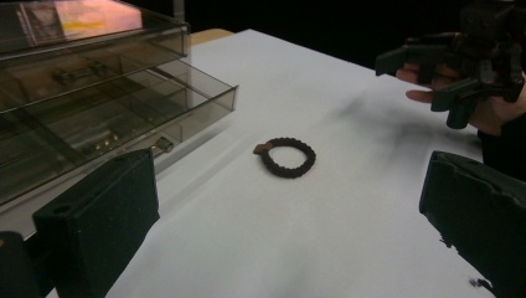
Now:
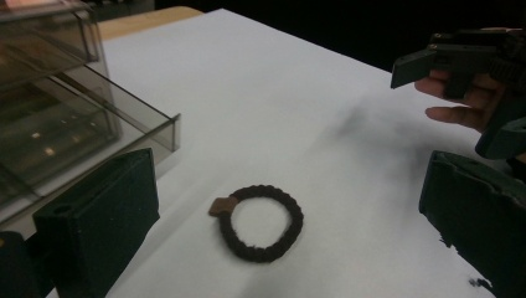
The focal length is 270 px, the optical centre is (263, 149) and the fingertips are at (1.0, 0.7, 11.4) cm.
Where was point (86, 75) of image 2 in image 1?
[176, 65]
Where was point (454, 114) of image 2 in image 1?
[427, 96]
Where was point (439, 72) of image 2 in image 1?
[412, 65]
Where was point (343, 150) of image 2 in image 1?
[345, 124]
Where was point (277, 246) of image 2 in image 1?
[299, 169]
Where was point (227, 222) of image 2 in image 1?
[266, 154]
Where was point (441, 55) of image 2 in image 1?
[411, 52]
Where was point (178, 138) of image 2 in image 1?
[235, 102]
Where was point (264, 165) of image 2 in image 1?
[289, 129]
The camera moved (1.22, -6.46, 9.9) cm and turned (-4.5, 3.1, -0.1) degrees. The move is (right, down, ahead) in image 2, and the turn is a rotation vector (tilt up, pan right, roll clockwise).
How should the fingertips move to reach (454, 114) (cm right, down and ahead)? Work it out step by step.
Match in image 1: (427, 96)
Lens distortion: small
With the camera's turn undone = (427, 96) rotated by (4.5, -3.1, 0.1) degrees = (410, 76)
Disparity in x = 410 - 454 = -44 px
Pixels from centre = 410 - 263 = 147 px
Depth = (focal length · move right - pixels from centre · move ahead) / disparity = (270 · 1.22 - 147 · 9.9) / (-44) = (329.4 - 1455.3) / (-44) = -1125.9 / (-44) = 25.6 cm
Right of the camera ≈ 18.3 cm
Down from the camera ≈ -3.3 cm
Offset = (right, down, depth) - fingertips = (18.3, -3.3, 25.6) - (1.0, 0.7, 11.4) = (17.3, -4.0, 14.2) cm
Between the fingers? no
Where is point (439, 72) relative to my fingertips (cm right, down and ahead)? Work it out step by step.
Match in image 1: (412, 65)
Lens distortion: small
With the camera's turn undone = (412, 65) rotated by (4.5, -3.1, 0.1) degrees = (397, 44)
Disparity in x = 397 - 439 = -42 px
Pixels from centre = 397 - 263 = 134 px
Depth = (focal length · move right - pixels from centre · move ahead) / disparity = (270 · 1.22 - 134 · 9.9) / (-42) = (329.4 - 1326.6) / (-42) = -997.2 / (-42) = 23.7 cm
Right of the camera ≈ 15.6 cm
Down from the camera ≈ -6.8 cm
Offset = (right, down, depth) - fingertips = (15.6, -6.8, 23.7) - (1.0, 0.7, 11.4) = (14.6, -7.5, 12.3) cm
Between the fingers? no
